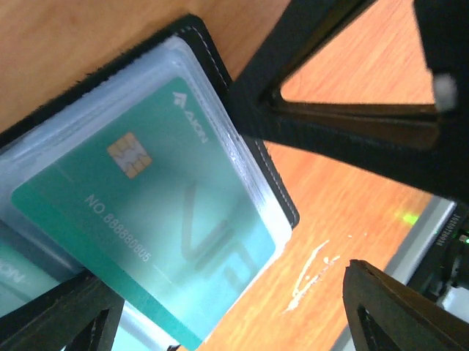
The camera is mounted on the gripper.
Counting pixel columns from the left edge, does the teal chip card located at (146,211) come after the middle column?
No
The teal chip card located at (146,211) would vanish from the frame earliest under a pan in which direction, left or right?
Right
